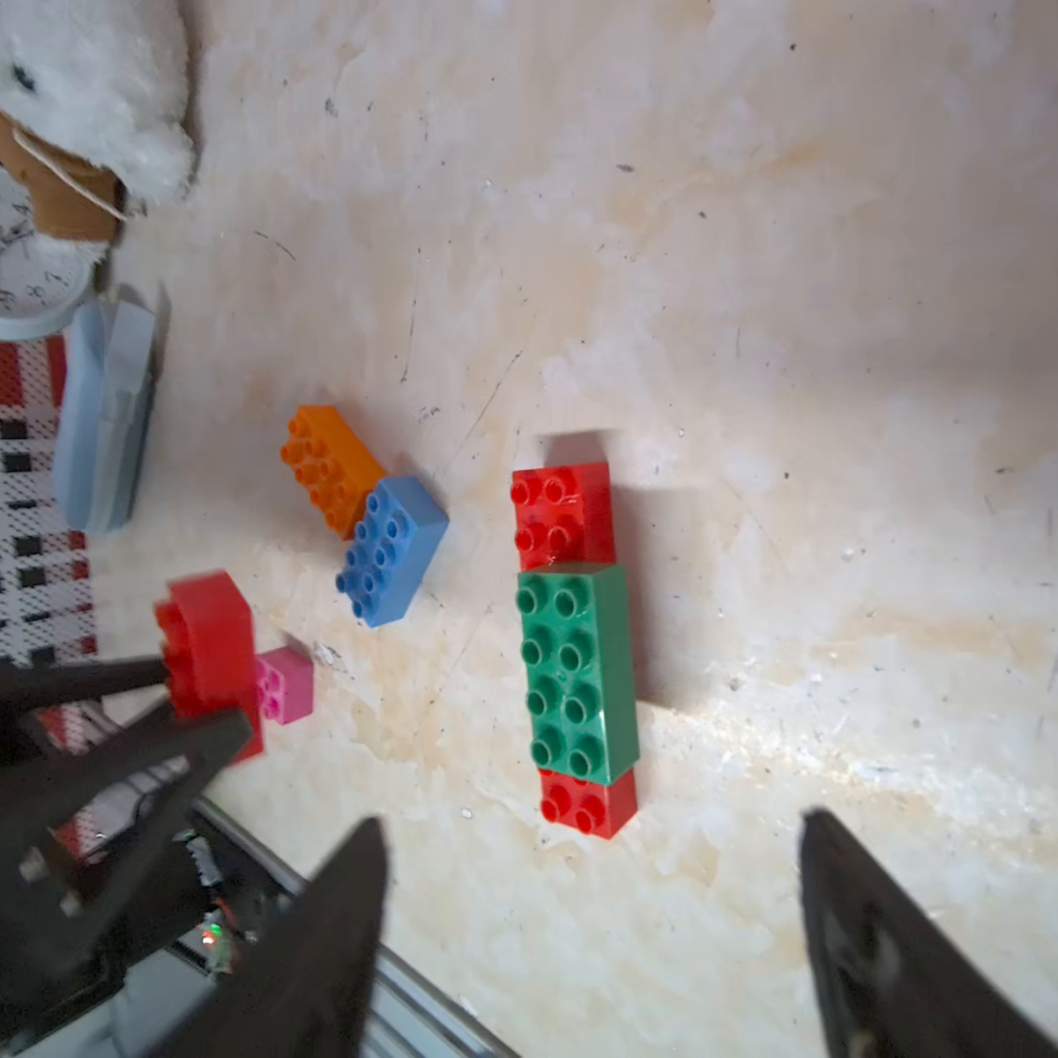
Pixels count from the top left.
Centring the pink square at pixel (286,666) horizontally in the photo means moving it to the right.
Which way the orange brick at pixel (327,457) moves to reach the green lego brick at pixel (574,597), left or right in the image: right.
In this photo, the way the green lego brick at pixel (574,597) must go, left or right, to reach the blue brick at pixel (404,523) is left.
